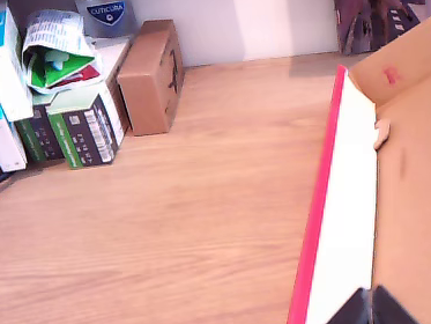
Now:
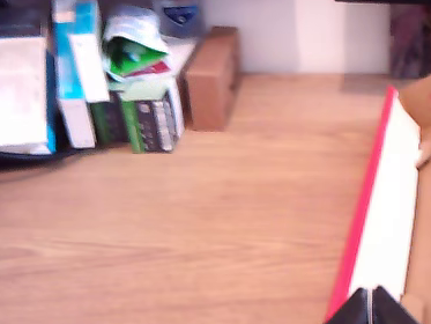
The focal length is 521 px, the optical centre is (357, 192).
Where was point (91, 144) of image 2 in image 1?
[22, 165]
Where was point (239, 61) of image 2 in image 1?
[179, 56]
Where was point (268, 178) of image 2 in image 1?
[220, 179]
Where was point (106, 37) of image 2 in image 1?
[24, 48]
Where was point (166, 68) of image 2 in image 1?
[96, 73]
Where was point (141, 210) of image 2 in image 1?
[83, 231]
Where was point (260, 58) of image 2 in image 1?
[201, 49]
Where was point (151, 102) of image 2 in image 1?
[82, 112]
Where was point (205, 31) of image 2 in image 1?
[137, 28]
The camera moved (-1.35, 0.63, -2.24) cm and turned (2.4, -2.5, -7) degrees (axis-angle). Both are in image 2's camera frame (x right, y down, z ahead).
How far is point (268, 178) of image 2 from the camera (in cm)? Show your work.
Match in image 1: (220, 179)
Lens distortion: small
Without the rotation = (220, 179) rotated by (-2.4, 2.5, 7) degrees = (245, 186)
Parallax in x = 245 - 268 = -23 px
Pixels from centre = 245 - 357 = -112 px
Depth = (focal length * move right - pixels from centre * move ahead) / parallax = (521 * (-1.35) - (-112) * (-2.24)) / (-23) = (-703.35 - 250.88) / (-23) = -954.23 / (-23) = 41.5 cm
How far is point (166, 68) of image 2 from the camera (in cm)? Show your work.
Match in image 1: (96, 73)
Lens distortion: small
Without the rotation = (96, 73) rotated by (-2.4, 2.5, 7) degrees = (141, 69)
Parallax in x = 141 - 166 = -25 px
Pixels from centre = 141 - 357 = -216 px
Depth = (focal length * move right - pixels from centre * move ahead) / parallax = (521 * (-1.35) - (-216) * (-2.24)) / (-25) = (-703.35 - 483.84) / (-25) = -1187.19 / (-25) = 47.5 cm
